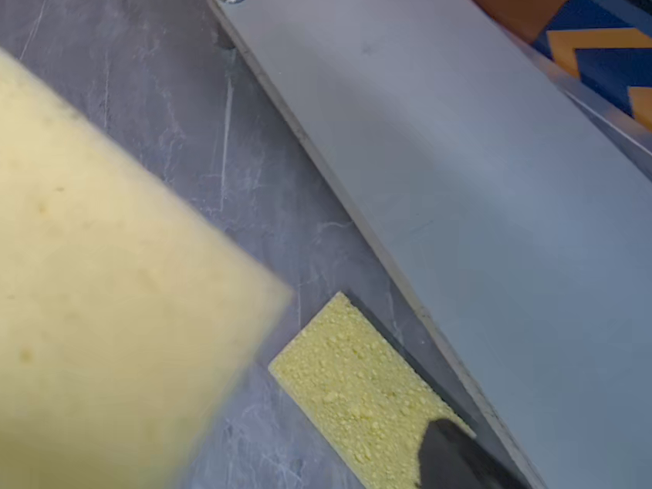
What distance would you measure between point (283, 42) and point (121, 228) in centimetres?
36.4

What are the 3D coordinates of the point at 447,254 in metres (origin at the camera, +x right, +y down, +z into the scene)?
(0.078, 0.003, 0.410)

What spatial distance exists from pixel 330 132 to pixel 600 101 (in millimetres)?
320

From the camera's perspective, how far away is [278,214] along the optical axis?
45.9cm

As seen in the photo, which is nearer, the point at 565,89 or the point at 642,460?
the point at 642,460

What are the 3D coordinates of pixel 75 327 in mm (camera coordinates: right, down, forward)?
(-54, 17, 106)

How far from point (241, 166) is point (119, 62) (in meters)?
0.16

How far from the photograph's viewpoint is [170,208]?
0.12 metres

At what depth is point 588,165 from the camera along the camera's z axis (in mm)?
464

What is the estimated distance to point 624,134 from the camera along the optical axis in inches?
23.35

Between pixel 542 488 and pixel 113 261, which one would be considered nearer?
pixel 113 261

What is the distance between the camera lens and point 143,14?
1.631ft

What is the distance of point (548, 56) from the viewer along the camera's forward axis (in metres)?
0.61

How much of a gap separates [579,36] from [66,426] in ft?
1.98

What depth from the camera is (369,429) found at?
40.6 centimetres

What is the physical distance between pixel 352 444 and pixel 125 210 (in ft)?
1.05

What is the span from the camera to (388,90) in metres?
0.45

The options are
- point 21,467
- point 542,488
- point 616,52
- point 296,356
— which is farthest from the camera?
point 616,52

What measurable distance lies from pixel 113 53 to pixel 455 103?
1.044 ft

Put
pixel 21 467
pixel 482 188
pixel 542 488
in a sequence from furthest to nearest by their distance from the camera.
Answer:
pixel 482 188
pixel 542 488
pixel 21 467

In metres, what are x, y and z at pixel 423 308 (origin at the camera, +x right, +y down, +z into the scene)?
(0.059, 0.037, 0.394)

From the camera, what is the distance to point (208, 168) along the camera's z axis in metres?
0.46

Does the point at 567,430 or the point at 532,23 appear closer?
the point at 567,430
